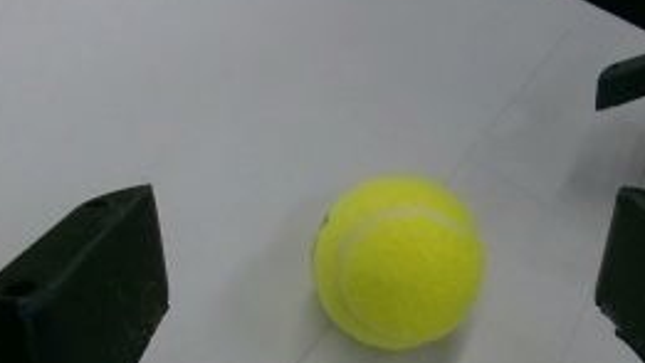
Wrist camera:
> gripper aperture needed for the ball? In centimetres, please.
Approx. 6.2 cm.
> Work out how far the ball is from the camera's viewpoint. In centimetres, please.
Approx. 18.0 cm.
